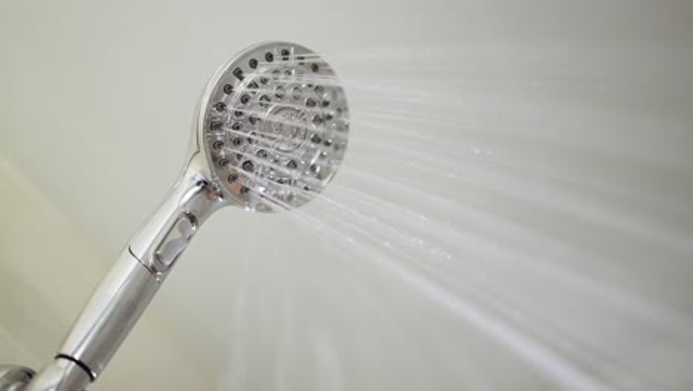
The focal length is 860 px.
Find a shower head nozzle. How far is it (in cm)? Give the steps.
Location: (273, 126)
Edge pixels: (256, 211), (289, 43)
Size in pixels = sqrt((289 - 256)^2 + (211 - 43)^2) = 171 px
Physical size ≈ 11.1 cm
Depth = focal length * physical size / size in pixels = 860 * 11.1 / 171 = 55.8 cm
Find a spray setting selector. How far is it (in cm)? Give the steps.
Location: (176, 240)
Edge pixels: (160, 262), (191, 215)
Size in pixels = sqrt((191 - 160)^2 + (262 - 215)^2) = 56 px
Physical size ≈ 3.5 cm
Depth = focal length * physical size / size in pixels = 860 * 3.5 / 56 = 53.8 cm
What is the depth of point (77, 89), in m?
0.741
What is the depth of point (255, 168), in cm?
55.4
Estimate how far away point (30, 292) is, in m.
0.729
